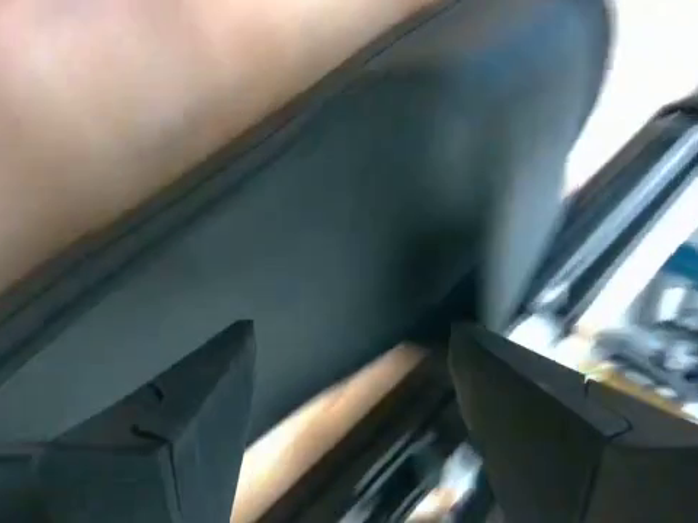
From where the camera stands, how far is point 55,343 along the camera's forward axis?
0.11m

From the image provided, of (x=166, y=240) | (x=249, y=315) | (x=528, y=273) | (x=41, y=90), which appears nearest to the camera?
(x=41, y=90)

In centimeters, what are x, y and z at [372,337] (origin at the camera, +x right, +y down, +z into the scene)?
(1.0, 3.3, 20.5)

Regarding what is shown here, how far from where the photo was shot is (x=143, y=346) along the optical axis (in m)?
0.13

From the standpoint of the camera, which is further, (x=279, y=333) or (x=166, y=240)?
(x=279, y=333)

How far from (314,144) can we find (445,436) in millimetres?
143

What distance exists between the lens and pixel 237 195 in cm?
13.2

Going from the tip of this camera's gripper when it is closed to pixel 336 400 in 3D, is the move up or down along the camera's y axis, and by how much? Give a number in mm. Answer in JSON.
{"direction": "down", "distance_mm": 43}

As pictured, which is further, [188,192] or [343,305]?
[343,305]

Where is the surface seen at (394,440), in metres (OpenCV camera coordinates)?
(0.021, 0.083, 0.221)

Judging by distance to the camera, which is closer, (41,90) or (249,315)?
(41,90)

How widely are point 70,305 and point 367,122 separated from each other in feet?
0.33

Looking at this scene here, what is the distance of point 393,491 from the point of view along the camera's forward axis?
0.23 meters

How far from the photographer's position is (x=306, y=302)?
0.552 feet

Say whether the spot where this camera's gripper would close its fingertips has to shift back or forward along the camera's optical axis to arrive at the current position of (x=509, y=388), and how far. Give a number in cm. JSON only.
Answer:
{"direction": "back", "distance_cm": 2.7}

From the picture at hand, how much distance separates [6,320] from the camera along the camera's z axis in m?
0.11

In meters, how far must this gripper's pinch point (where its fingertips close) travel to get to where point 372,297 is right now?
0.08

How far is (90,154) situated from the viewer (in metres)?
0.10

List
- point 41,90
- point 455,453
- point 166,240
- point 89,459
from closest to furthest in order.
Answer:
point 89,459 → point 41,90 → point 166,240 → point 455,453

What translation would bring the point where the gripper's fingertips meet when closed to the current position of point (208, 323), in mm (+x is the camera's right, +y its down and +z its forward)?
(-46, 0, 32)

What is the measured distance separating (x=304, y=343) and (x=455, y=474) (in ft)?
0.31

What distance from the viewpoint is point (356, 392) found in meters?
0.22

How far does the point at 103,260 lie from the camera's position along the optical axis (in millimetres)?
115

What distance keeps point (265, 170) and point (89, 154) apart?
0.152ft

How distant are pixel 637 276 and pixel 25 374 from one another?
41.5 centimetres

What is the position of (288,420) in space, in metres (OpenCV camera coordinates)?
(-0.025, 0.065, 0.193)

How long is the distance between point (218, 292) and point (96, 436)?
8.7cm
